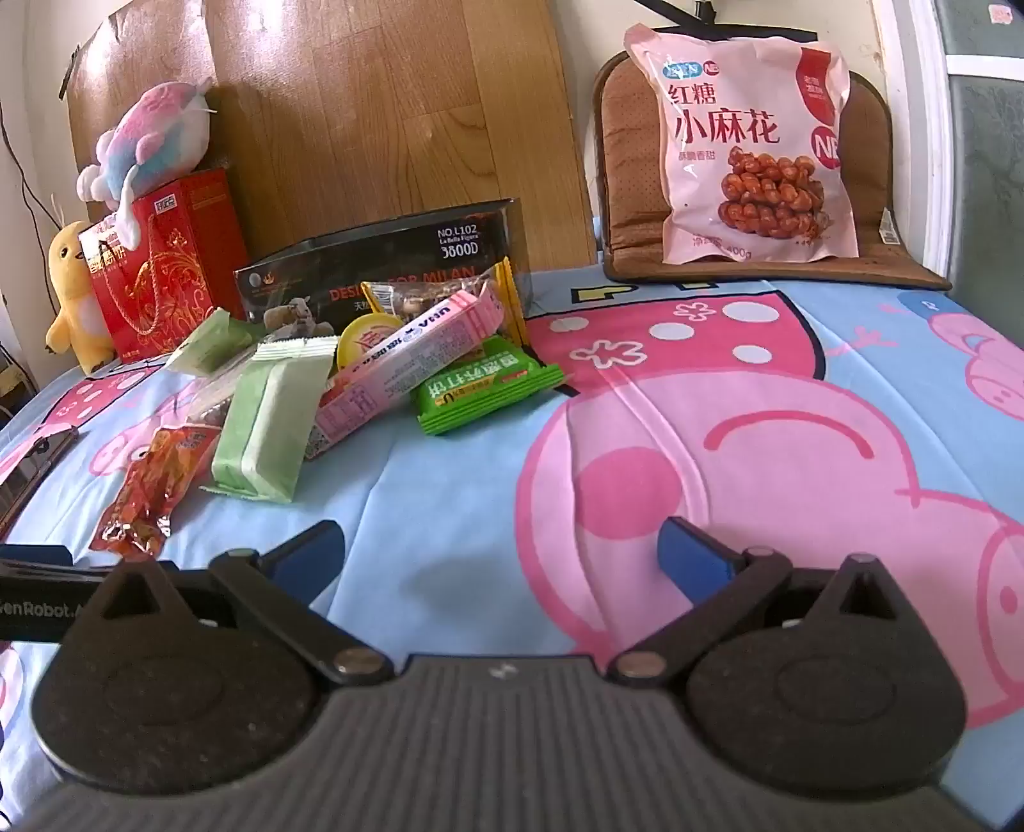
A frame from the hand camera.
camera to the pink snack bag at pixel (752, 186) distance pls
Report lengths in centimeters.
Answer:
33.8 cm
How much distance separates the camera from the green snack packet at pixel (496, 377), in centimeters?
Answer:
22.8 cm
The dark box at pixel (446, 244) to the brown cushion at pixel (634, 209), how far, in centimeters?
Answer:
27.5 cm
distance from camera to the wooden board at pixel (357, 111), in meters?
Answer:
0.426 m
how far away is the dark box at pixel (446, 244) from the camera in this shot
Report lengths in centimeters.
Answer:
27.3 cm
